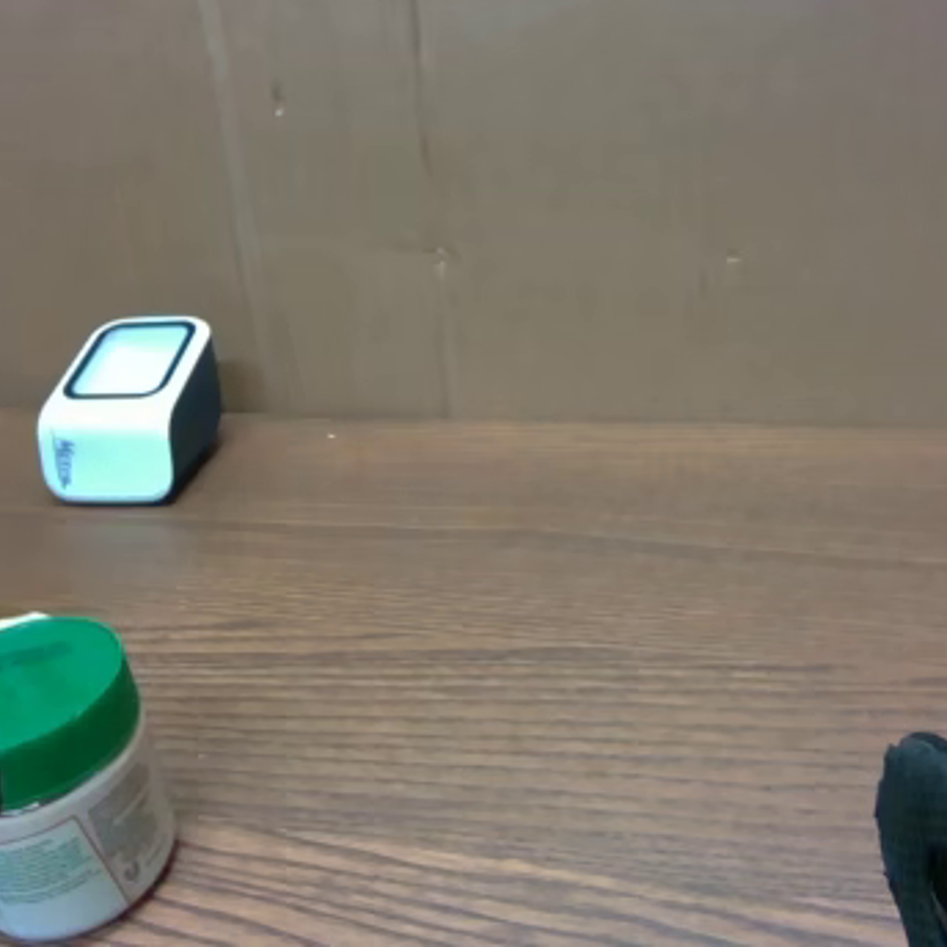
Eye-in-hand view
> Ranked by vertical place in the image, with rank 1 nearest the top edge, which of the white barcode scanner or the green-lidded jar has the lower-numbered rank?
the white barcode scanner
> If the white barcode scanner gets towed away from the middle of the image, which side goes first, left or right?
left
